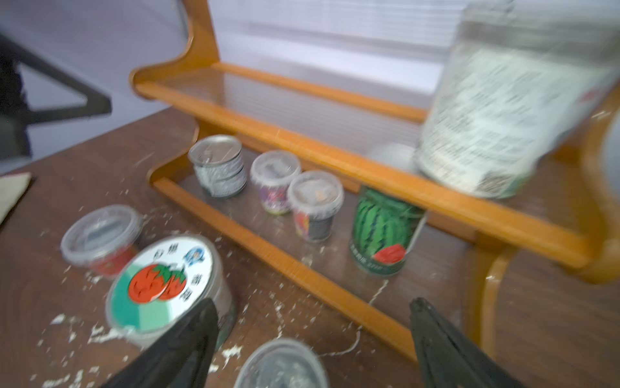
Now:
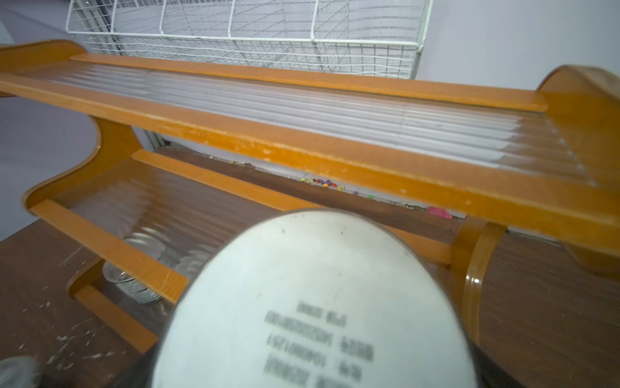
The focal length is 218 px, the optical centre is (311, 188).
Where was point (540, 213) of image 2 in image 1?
moved
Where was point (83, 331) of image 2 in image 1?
[161, 214]
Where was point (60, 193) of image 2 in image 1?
[159, 79]
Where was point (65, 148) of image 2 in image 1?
hidden
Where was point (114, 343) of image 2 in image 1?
[190, 225]
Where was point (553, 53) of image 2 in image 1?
out of view
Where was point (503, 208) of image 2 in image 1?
moved
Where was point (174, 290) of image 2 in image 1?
[289, 138]
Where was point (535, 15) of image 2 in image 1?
out of view
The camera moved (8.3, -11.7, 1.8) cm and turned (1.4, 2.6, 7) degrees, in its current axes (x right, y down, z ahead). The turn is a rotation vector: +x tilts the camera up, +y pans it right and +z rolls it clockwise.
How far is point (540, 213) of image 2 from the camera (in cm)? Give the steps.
Same point in image 1: it moved, so can't triangulate
Depth ≈ 5.9 cm
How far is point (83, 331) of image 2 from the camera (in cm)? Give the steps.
Same point in image 1: (161, 214)
Lens distortion: small, but non-square pixels can throw off triangulation
Depth ≈ 31.3 cm
